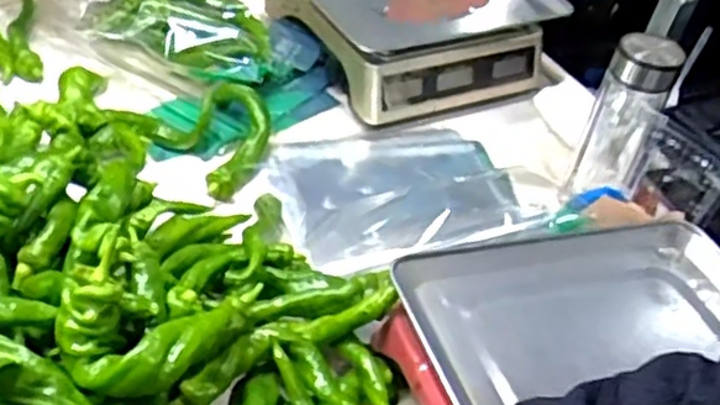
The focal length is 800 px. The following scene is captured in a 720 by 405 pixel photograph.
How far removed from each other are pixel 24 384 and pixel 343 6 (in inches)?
25.08

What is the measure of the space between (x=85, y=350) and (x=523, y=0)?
766 millimetres

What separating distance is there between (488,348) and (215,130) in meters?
0.427

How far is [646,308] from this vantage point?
718mm

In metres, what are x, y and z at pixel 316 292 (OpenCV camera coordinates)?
(-0.039, 0.080, 0.712)

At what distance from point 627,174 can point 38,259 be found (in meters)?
0.664

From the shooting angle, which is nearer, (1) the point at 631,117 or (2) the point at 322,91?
(1) the point at 631,117

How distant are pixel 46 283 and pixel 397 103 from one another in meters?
0.525

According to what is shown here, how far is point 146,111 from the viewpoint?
983mm

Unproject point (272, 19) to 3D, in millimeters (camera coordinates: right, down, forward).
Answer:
(-125, -258, 1125)

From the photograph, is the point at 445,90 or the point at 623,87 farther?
the point at 445,90

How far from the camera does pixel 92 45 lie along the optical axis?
1054 millimetres

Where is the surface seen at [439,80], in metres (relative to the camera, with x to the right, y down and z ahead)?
(0.098, -0.154, 1.027)

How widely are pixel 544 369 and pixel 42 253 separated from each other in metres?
0.416

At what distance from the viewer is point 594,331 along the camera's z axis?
690 millimetres

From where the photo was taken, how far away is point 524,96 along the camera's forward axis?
110.9 centimetres

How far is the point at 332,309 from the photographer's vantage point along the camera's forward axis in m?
0.715

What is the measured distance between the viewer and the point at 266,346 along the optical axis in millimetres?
667

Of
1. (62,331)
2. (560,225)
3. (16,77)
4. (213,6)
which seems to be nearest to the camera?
(62,331)

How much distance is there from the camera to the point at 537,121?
1097 mm

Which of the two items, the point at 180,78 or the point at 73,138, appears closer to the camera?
the point at 73,138

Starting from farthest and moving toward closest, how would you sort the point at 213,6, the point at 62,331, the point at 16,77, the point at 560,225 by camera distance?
the point at 213,6
the point at 16,77
the point at 560,225
the point at 62,331

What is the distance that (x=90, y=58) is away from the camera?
1017mm
